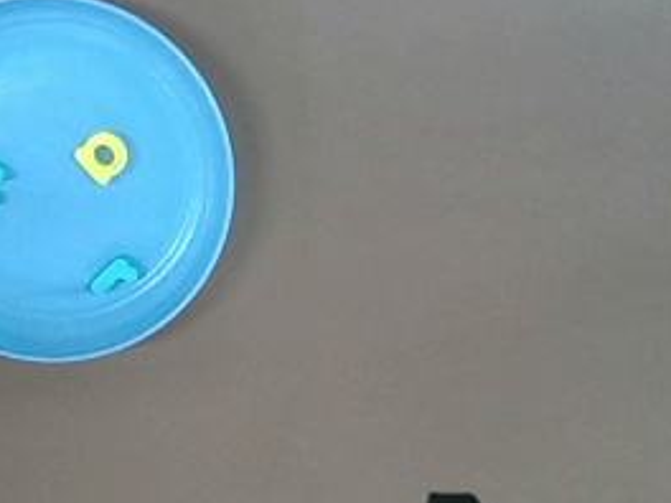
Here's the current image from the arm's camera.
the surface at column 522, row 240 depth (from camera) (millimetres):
562
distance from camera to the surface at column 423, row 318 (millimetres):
567
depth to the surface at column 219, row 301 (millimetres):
552
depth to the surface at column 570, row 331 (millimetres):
578
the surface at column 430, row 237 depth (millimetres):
556
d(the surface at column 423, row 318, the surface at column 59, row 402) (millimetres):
211
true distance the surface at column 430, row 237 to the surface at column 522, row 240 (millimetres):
50
